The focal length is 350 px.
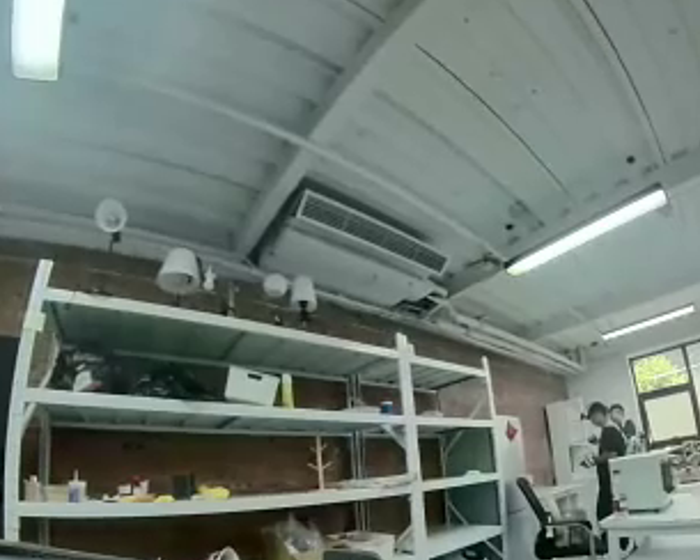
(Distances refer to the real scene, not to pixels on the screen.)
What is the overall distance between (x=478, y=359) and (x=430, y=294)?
1.511 m

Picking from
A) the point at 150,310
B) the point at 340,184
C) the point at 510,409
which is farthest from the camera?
the point at 510,409

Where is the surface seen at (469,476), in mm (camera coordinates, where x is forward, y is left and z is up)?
(2298, -958, -1474)

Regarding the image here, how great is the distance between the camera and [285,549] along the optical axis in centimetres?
132.5

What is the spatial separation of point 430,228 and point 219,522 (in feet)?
9.031

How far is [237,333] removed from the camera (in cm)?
181.2

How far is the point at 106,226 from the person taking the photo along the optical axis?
1.598 m

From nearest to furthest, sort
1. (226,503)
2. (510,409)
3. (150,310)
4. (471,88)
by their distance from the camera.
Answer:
(226,503), (150,310), (471,88), (510,409)

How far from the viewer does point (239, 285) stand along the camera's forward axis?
106.57 inches

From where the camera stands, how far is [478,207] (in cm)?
275.1

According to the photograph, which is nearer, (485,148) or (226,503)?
(226,503)

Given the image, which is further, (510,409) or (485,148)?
(510,409)

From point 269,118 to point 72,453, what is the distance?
7.312 feet

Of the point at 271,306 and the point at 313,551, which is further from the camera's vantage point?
the point at 271,306

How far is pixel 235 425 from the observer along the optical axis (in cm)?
189.1

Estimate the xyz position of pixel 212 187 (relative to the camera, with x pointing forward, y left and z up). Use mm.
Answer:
(2405, 940, 678)

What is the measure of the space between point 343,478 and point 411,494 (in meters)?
0.688

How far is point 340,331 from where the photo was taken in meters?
3.031

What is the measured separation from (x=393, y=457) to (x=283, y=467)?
1.032 meters

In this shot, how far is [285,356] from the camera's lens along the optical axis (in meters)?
2.189

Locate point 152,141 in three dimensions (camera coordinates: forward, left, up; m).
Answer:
(2.027, 1.181, 0.913)

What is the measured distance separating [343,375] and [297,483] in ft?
3.044

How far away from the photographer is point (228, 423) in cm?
184.0
